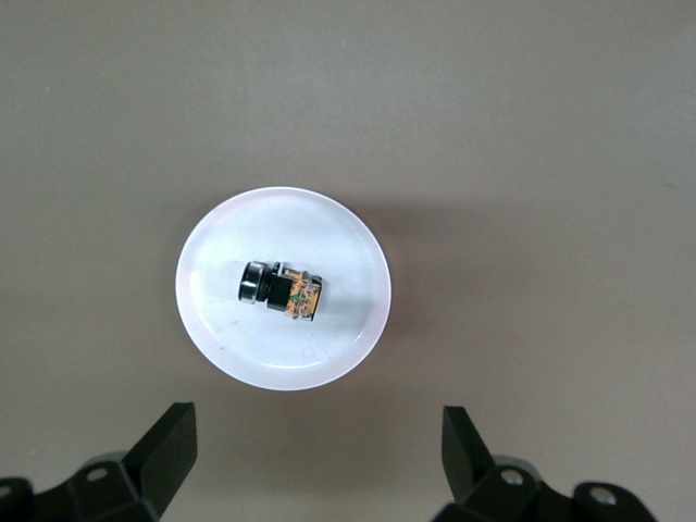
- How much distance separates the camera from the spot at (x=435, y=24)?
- Somewhere near 33 cm.
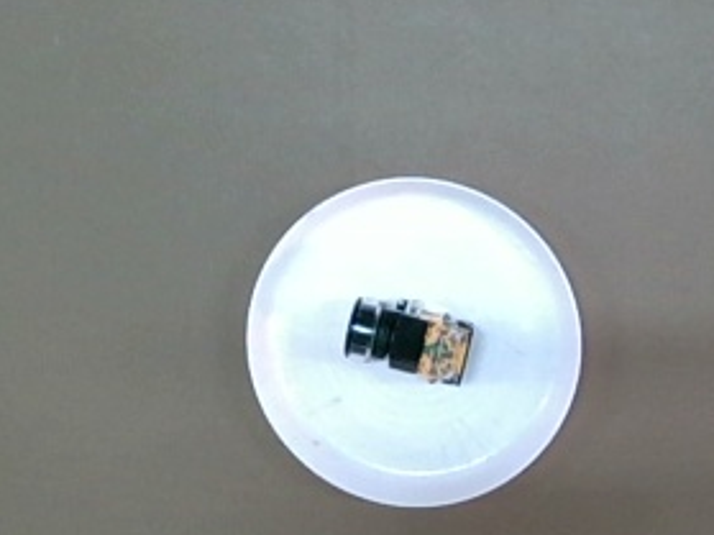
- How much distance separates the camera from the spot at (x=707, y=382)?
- Somewhere near 54 cm.
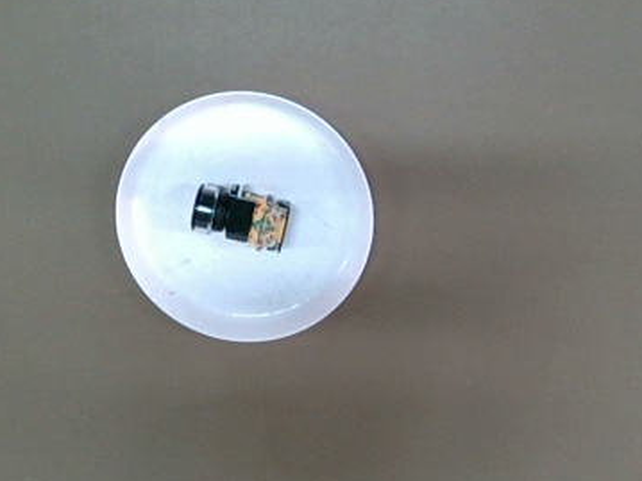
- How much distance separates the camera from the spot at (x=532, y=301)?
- Somewhere near 53 cm.
